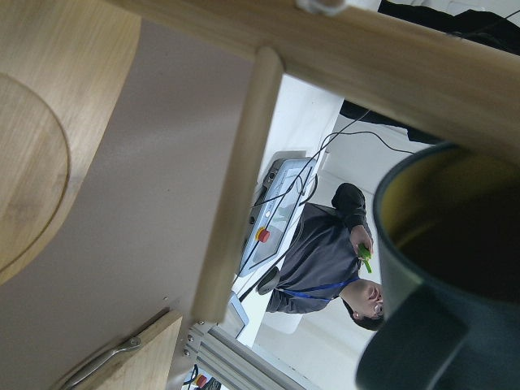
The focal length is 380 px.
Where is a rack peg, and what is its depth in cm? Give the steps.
Pixel: (236, 188)
Edges: (206, 321), (274, 52)
Apparent size = √((274 − 206)² + (321 − 52)²) = 277 px
Physical size ≈ 8.5 cm
Distance from the camera = focal length × physical size ÷ apparent size = 380 × 8.5 ÷ 277 = 11.7 cm
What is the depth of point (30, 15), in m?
0.16
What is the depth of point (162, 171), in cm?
30.7
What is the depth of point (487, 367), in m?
0.10
